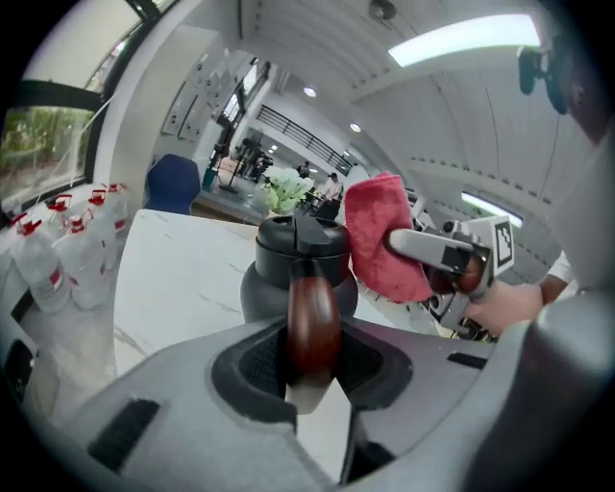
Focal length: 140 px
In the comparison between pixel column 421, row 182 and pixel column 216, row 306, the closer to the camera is pixel column 216, row 306.
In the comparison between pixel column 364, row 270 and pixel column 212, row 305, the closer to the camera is pixel column 364, row 270.
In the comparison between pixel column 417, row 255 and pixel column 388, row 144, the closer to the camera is pixel column 417, row 255.
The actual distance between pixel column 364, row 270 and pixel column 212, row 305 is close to 0.266 metres.
